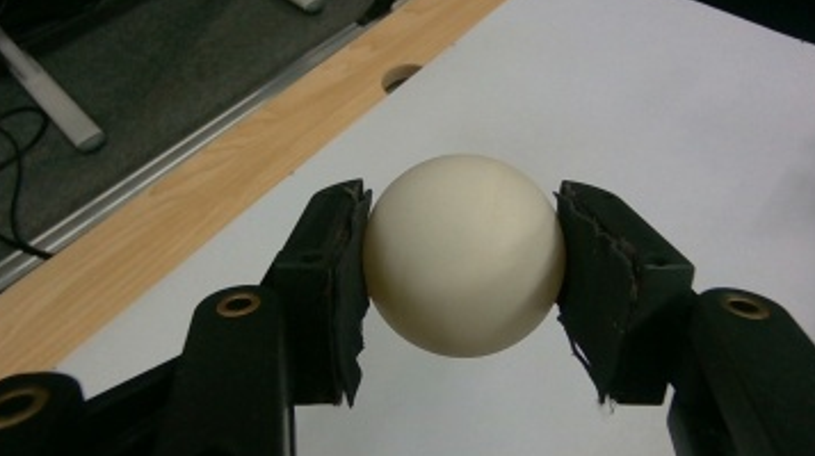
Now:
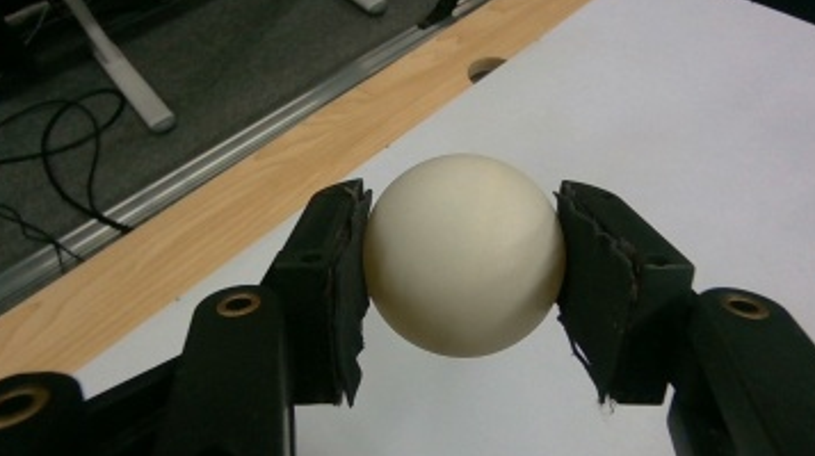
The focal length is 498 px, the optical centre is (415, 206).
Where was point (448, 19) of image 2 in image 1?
[388, 14]
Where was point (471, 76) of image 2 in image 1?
[386, 86]
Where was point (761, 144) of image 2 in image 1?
[682, 145]
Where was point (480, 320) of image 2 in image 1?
moved
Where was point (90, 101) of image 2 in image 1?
[8, 122]
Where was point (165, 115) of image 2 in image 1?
[93, 132]
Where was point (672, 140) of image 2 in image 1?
[592, 146]
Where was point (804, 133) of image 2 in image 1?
[725, 130]
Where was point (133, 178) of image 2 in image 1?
[62, 203]
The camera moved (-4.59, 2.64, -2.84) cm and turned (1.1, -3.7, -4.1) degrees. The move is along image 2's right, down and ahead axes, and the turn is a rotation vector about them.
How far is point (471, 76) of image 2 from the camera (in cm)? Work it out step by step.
Match in image 1: (386, 86)
Lens distortion: small
Without the rotation = (386, 86) rotated by (-1.1, 3.7, 4.1) degrees = (426, 96)
Shift in x = 426 - 471 = -45 px
Pixels from centre = 426 - 415 = 11 px
Depth = (focal length * move right - pixels from centre * move ahead) / shift = (498 * (-4.59) - 11 * (-2.84)) / (-45) = (-2285.82 - (-31.24)) / (-45) = -2254.58 / (-45) = 50.1 cm
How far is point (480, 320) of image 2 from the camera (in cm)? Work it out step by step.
Match in image 1: it moved, so can't triangulate
Depth by eye ≈ 8.7 cm
